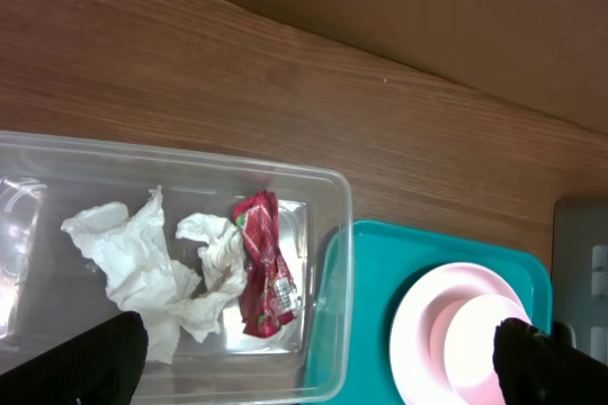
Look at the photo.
Question: Sideways, where's the red wrapper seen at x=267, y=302 compared to the fingertips? Use cm.
Answer: left 5.2

Question: lateral offset of the pale pink plate seen at x=457, y=281 from the gripper fingers? Use cm.
Answer: right 15.8

Question: Tell me the along-axis distance from the gripper's tips to the pale pink plate seen at x=457, y=281. Use cm. Just the number.
Answer: 27.5

Question: From the fingertips, how far forward (along the gripper axis) is the red wrapper? Use cm. Just the number.
Answer: 19.6

